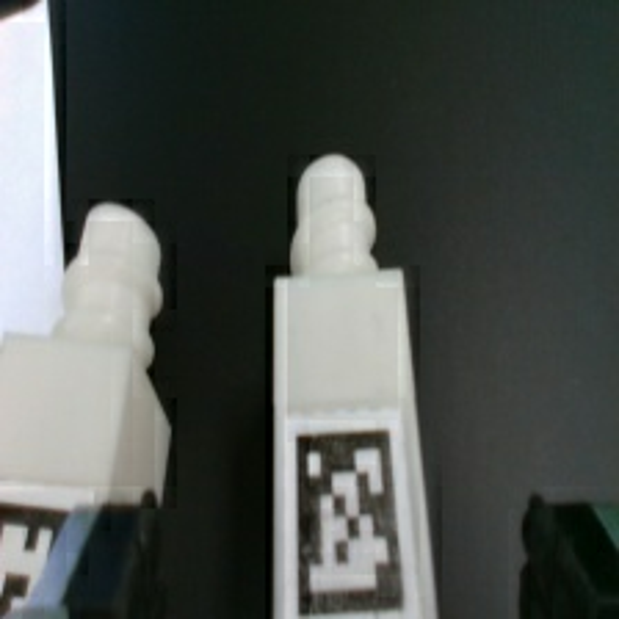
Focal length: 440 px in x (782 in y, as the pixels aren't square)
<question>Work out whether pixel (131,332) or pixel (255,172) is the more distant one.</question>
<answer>pixel (255,172)</answer>
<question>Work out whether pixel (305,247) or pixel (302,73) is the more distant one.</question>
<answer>pixel (302,73)</answer>
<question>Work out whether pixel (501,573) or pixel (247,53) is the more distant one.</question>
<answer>pixel (247,53)</answer>
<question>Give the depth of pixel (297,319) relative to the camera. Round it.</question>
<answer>0.10m</answer>
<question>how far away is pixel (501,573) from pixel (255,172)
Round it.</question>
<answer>0.10m</answer>
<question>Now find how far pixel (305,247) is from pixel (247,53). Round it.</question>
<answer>0.07m</answer>
